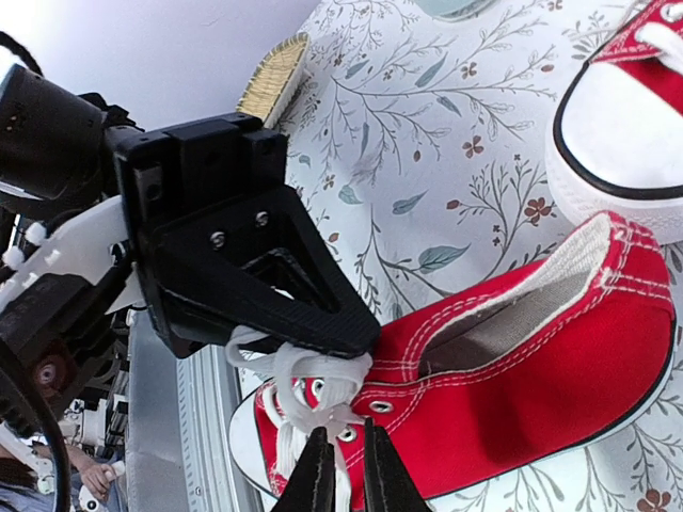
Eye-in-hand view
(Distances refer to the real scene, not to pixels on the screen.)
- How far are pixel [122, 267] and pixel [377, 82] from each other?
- Pixel [122, 267] and pixel [377, 82] sit about 24.7 centimetres from each other.
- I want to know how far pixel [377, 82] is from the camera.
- The scene depth at pixel [377, 82] is 28.4 centimetres.
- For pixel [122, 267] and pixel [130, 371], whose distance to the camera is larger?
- Comparing pixel [122, 267] with pixel [130, 371], the object at greater depth is pixel [130, 371].
